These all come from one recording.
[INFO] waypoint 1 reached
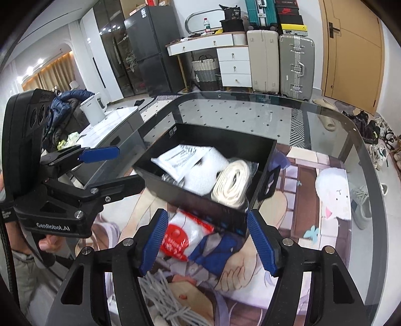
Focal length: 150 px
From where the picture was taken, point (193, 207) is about 18.9 centimeters away.
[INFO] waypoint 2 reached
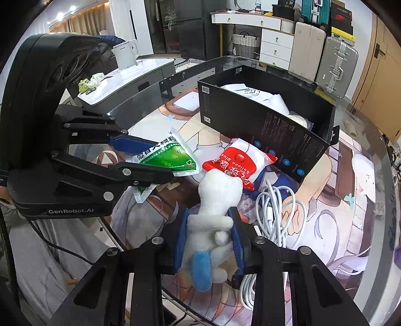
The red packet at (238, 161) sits 16.6 centimeters from the camera.
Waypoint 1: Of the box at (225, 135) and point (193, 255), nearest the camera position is point (193, 255).
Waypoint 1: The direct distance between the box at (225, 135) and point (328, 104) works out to 176.6 centimeters.
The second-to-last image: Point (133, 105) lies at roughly 205.4 centimeters from the camera.
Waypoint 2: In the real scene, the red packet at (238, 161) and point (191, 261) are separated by 11.3 centimeters, point to point.
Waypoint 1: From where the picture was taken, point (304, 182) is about 22.1 centimeters away.
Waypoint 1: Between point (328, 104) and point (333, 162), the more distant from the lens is point (328, 104).
